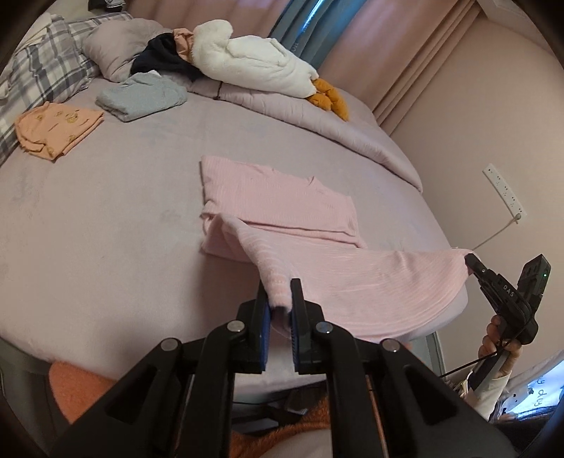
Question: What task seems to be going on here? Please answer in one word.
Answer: Folding

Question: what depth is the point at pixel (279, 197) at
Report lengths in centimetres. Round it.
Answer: ~43 centimetres

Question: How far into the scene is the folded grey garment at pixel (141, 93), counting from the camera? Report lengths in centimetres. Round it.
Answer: ~40 centimetres

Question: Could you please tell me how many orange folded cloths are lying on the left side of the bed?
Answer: There is one orange folded cloth on the left side of the bed.

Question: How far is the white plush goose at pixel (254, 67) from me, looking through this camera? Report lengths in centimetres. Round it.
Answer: ~53 centimetres

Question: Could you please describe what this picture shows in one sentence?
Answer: A pale pink garment is being spread out and folded on a bed, with a black gripper in the foreground, another held by a hand on the right, and folded clothes and a white plush toy further back.

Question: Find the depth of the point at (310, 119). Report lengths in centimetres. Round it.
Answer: ~72 centimetres

